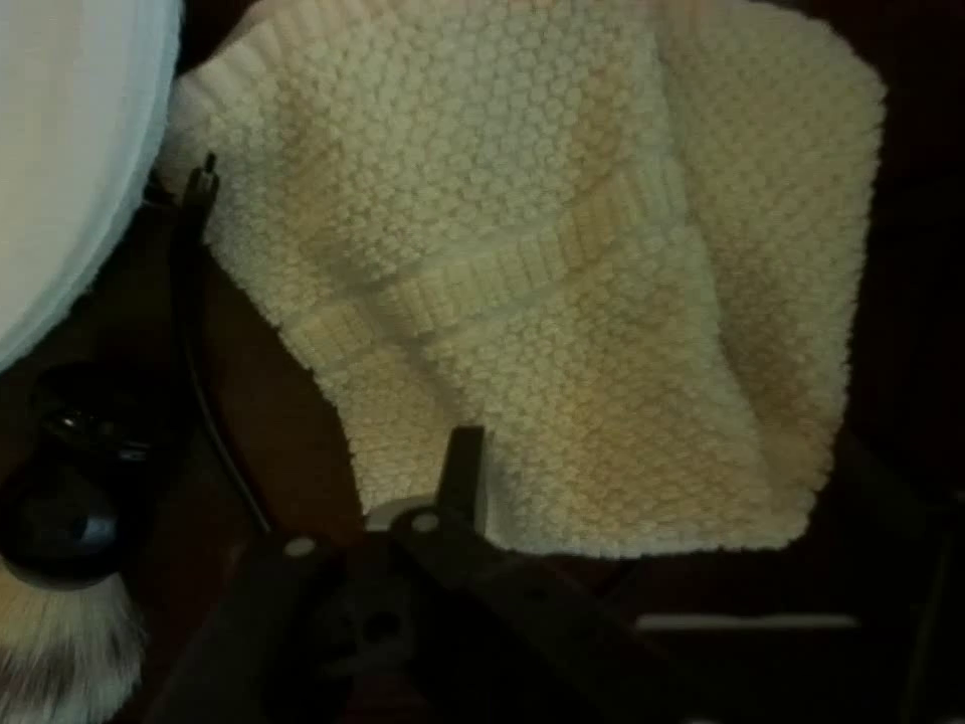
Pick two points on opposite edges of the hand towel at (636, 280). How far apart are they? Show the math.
Actual size ≈ 15.3 cm
Endpoints: (230, 280), (859, 280)
Size in the image = 859 - 230 = 629 px
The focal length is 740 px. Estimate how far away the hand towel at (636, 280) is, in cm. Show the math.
Distance = focal length × actual size / size in the image = 740 × 15.3 / 629 = 18.0 cm
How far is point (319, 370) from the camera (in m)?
0.198
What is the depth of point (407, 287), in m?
0.170
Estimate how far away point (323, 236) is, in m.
0.173
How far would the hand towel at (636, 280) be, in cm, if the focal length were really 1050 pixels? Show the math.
Distance = focal length × actual size / size in the image = 1050 × 15.3 / 629 = 25.5 cm
